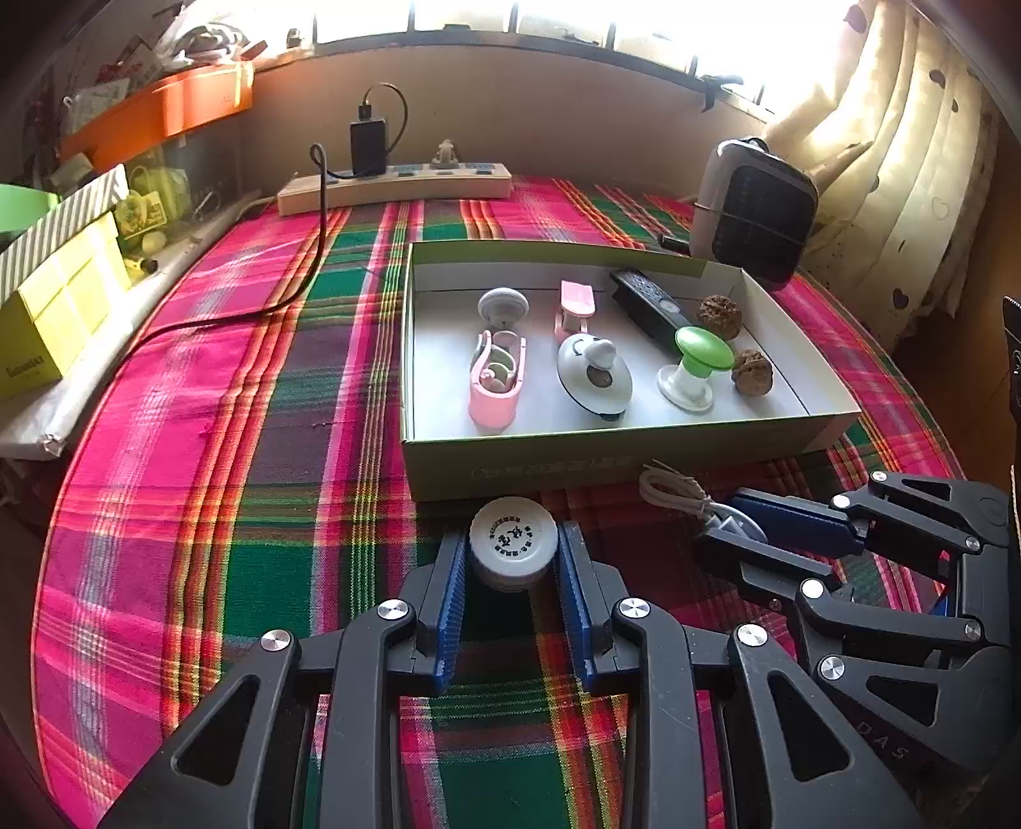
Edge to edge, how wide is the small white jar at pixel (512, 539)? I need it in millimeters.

25 millimeters

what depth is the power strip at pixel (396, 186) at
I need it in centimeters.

33.3 centimeters

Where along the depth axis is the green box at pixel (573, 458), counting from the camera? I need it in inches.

5.2 inches

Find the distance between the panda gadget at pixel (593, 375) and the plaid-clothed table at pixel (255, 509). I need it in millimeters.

151 millimeters

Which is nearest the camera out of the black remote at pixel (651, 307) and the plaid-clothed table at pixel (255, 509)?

the plaid-clothed table

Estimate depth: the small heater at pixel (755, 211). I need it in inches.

9.8 inches

